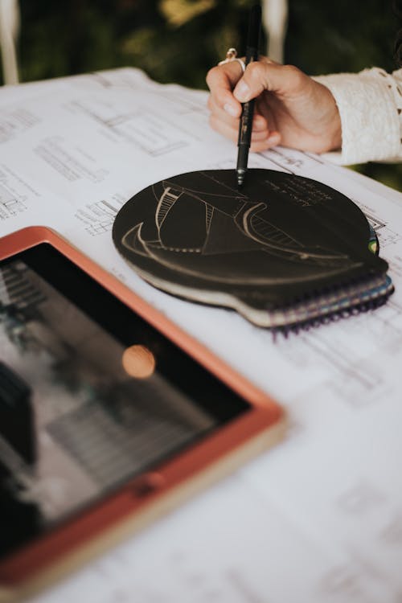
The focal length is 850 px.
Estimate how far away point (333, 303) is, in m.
0.48
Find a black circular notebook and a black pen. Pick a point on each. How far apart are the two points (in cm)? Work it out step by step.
Black circular notebook: at (255, 246), depth ≈ 51.5 cm
Black pen: at (250, 104), depth ≈ 62.1 cm
Offset across the image ≈ 11.0 cm
Depth offset = 62.1 − 51.5 = 10.6 cm
Straight-line distance = √(offset across the image² + depth offset²) = √(11.0² + 10.6²) = 15.3 cm
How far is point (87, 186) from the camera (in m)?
0.60
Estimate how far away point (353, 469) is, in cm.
43.1
